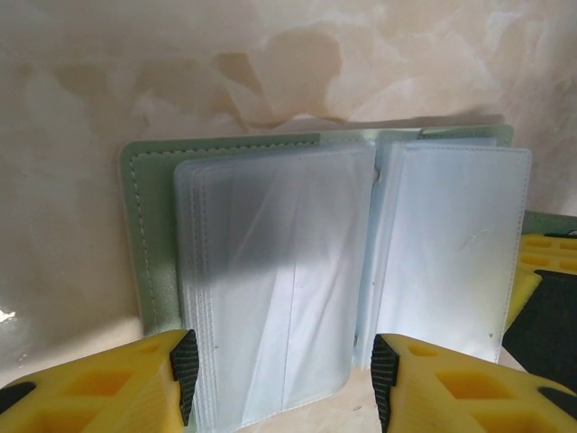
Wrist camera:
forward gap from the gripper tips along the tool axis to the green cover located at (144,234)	0.015 m
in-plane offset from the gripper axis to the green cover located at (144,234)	0.038 m to the left, 0.026 m up
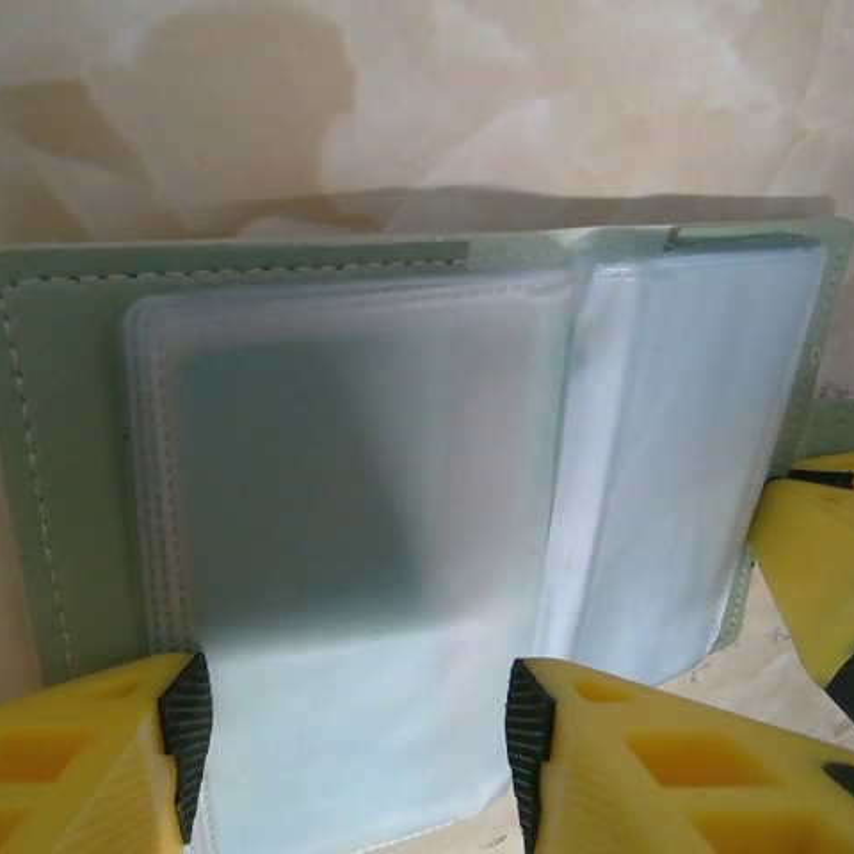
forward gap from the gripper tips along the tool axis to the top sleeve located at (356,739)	0.009 m
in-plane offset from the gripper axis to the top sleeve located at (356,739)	0.000 m to the left, 0.020 m down
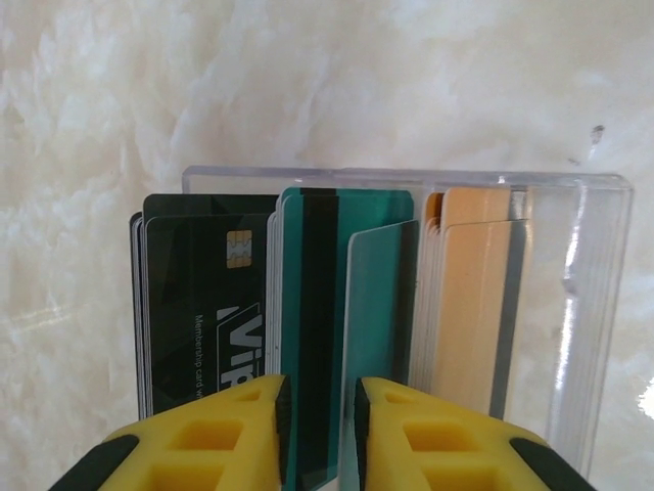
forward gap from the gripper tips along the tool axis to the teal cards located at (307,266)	0.019 m
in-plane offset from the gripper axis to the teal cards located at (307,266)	0.004 m to the left, 0.024 m up
